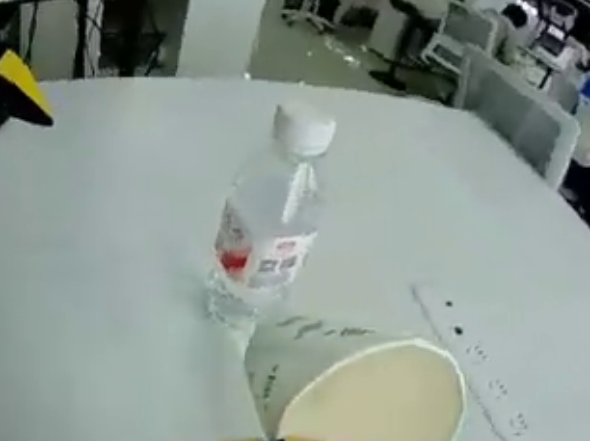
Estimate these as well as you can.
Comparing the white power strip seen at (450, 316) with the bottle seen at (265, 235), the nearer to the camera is the bottle.
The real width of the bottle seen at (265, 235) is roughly 0.058m.
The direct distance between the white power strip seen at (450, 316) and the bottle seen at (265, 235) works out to 0.267m.
